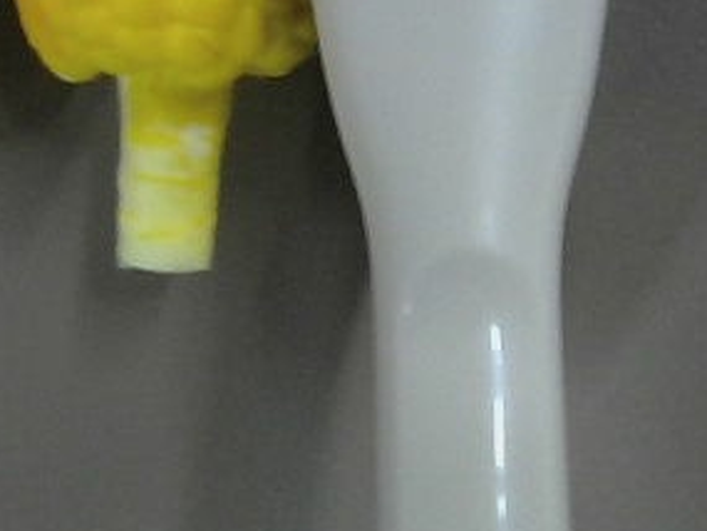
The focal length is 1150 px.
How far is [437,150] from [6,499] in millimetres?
139

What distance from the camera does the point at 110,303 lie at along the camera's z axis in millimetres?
216

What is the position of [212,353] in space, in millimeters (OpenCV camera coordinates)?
(-27, 17, 217)

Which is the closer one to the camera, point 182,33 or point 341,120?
point 341,120

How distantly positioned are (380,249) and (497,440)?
0.084 ft

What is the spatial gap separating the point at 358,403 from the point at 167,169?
0.064 meters

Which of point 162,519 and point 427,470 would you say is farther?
point 162,519

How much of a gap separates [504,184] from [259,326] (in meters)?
0.096

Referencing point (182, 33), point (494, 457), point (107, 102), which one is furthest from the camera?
point (107, 102)

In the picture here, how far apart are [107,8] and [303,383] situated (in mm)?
84

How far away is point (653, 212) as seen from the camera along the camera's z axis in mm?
207

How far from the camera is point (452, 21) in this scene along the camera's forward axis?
0.128 metres

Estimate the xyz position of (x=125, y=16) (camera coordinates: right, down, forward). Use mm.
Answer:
(-32, -35, 163)

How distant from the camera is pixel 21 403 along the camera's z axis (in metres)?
0.222

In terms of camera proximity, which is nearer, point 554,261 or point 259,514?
point 554,261

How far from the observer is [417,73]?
12.9 centimetres

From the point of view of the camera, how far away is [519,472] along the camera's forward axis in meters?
0.126

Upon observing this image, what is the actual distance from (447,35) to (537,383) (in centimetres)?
4.0

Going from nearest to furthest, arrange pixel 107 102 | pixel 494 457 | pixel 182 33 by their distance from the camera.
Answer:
pixel 494 457 < pixel 182 33 < pixel 107 102

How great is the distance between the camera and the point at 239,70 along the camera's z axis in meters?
0.173

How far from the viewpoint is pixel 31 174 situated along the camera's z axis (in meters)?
0.212

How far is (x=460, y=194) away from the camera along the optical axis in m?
0.128

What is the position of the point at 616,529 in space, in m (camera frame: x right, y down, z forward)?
(0.051, 0.052, 0.221)
